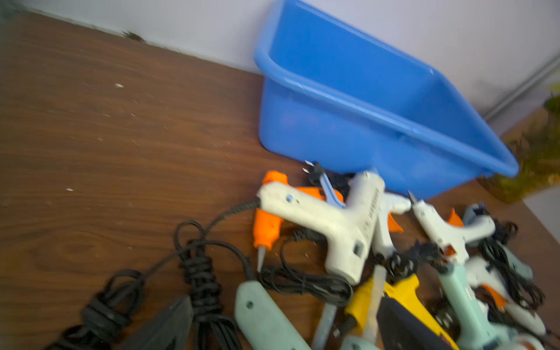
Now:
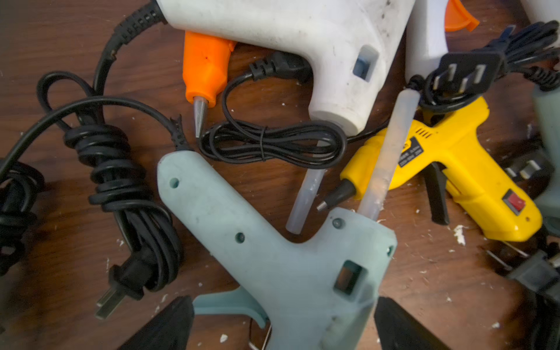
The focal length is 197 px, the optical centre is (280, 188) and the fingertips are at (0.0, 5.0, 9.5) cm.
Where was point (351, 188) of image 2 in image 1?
[354, 321]
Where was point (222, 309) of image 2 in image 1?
out of view
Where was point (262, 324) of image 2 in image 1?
out of view
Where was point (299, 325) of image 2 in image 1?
out of view
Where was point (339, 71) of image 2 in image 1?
[346, 250]
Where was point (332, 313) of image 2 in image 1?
out of view
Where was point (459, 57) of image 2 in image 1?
[400, 254]
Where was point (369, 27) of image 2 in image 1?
[358, 231]
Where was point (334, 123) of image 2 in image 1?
[344, 278]
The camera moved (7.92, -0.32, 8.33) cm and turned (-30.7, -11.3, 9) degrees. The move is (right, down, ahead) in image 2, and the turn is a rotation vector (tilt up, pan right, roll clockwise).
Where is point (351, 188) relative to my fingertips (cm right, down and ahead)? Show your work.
In image 1: (354, 321)
Lens distortion: small
Without the rotation = (354, 321) rotated by (30.7, 11.3, -9) degrees = (397, 191)
Parallax in x = 397 - 351 = 46 px
Pixels from centre = 397 - 280 = 117 px
Depth = (focal length × move right - pixels from centre × move ahead) / parallax = (197 × 7.92 - 117 × 8.33) / 46 = (1560.24 - 974.61) / 46 = 585.63 / 46 = 12.7 cm
Right of the camera = (x - centre x) × depth / focal length = (351 - 280) × 12.7 / 197 = 4.6 cm
Down from the camera = (y - centre y) × depth / focal length = (188 - 188) × 12.7 / 197 = 0.0 cm
Offset = (right, down, depth) - fingertips = (4.6, 0.0, 12.7) - (0.0, 5.0, 9.5) = (4.6, -5.0, 3.2) cm
Between the fingers? no
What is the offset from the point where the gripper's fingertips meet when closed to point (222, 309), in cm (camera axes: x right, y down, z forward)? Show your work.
In image 1: out of view, so can't triangulate
Depth by eye ≈ 11.4 cm
Right of the camera ≈ -3.3 cm
Down from the camera ≈ 6.5 cm
Offset = (right, down, depth) - fingertips = (-3.3, 6.5, 11.4) - (0.0, 5.0, 9.5) = (-3.3, 1.5, 1.9) cm
Between the fingers? no
